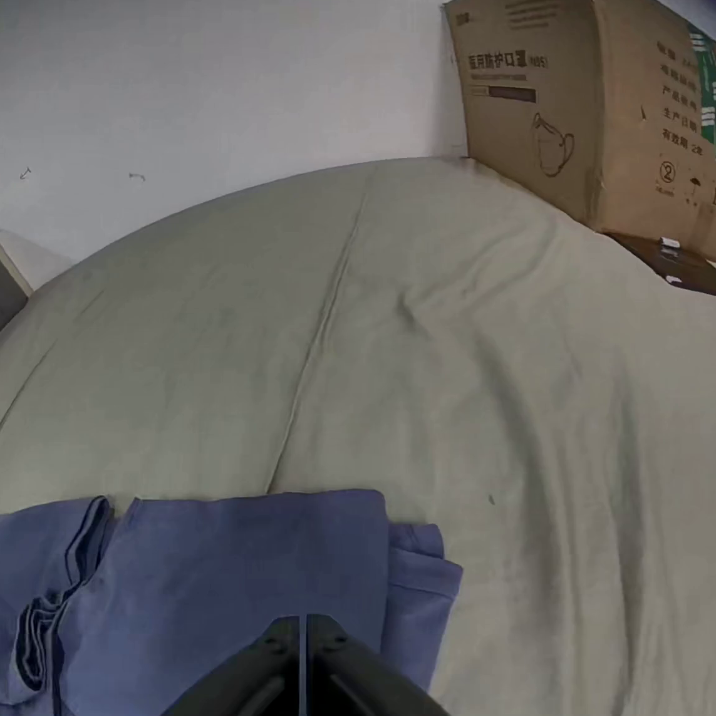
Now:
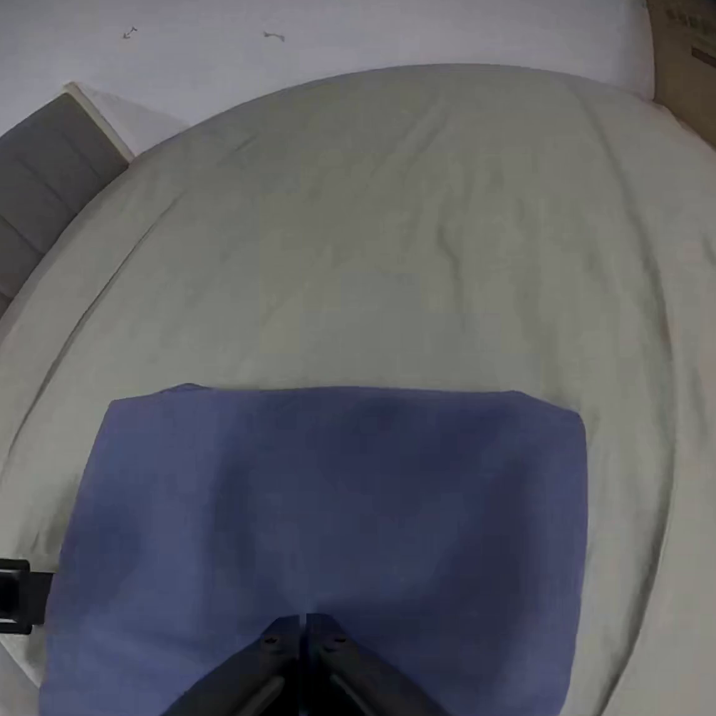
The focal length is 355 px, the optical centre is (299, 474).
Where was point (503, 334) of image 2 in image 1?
[179, 442]
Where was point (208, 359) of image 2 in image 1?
[44, 482]
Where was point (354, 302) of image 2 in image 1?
[113, 438]
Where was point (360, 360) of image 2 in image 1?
[108, 474]
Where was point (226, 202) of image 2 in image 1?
[71, 360]
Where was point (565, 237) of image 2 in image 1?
[249, 353]
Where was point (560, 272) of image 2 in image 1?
[231, 385]
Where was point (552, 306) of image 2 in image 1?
[215, 413]
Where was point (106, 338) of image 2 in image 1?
out of view
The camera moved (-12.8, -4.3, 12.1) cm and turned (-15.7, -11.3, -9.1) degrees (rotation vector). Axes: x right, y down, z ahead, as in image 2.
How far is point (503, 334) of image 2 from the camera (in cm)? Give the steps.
In image 1: (179, 442)
Lens distortion: too large to triangulate
Depth by eye ≈ 14.3 cm
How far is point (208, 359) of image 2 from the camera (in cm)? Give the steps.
In image 1: (44, 482)
Lens distortion: too large to triangulate
Depth by eye ≈ 20.6 cm
